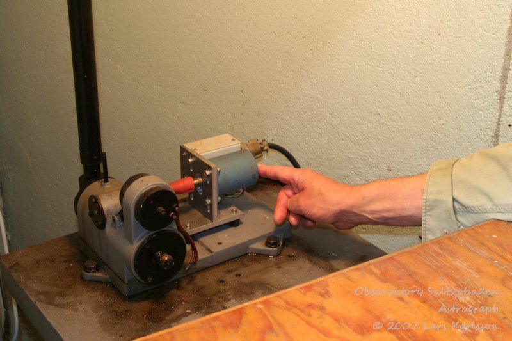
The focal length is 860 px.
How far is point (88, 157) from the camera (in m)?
1.57
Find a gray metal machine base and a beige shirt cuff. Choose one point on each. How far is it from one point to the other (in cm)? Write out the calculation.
Gray metal machine base: pixel (212, 241), depth ≈ 158.1 cm
Beige shirt cuff: pixel (439, 201), depth ≈ 143.2 cm
Difference across the image ≈ 39.2 cm
Depth difference = 158.1 − 143.2 = 14.9 cm
Straight-line distance = √(difference across the image² + depth difference²) = √(39.2² + 14.9²) = 41.9 cm
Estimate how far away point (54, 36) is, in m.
2.31
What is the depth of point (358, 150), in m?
1.86
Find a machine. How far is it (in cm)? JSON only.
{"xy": [173, 226], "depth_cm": 148.0}
